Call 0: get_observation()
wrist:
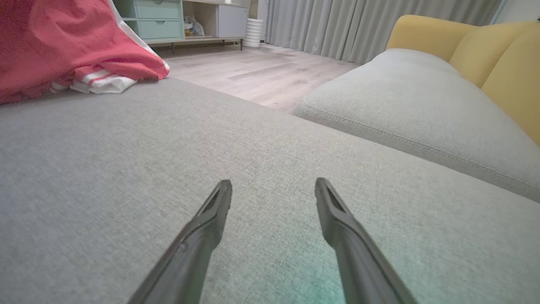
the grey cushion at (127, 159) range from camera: 6.4 in
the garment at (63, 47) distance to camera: 9.1 in
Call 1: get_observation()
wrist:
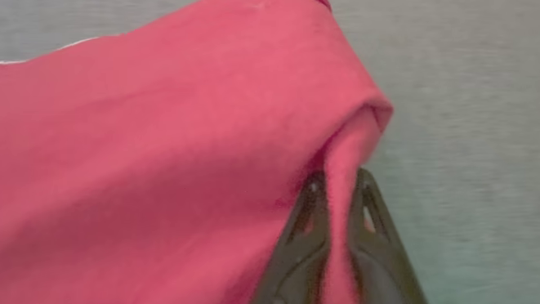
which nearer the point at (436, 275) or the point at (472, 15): the point at (436, 275)
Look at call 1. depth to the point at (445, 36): 8.7 in
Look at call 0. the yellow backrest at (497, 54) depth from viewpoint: 38.9 in
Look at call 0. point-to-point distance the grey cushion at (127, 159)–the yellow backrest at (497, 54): 64.2 in
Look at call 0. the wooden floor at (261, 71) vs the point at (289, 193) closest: the point at (289, 193)
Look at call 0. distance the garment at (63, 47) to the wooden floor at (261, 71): 77.5 in
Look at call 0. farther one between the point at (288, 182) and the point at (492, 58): the point at (492, 58)
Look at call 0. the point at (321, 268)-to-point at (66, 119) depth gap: 3.8 in
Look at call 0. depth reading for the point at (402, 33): 82.3 in
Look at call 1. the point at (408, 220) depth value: 6.5 in
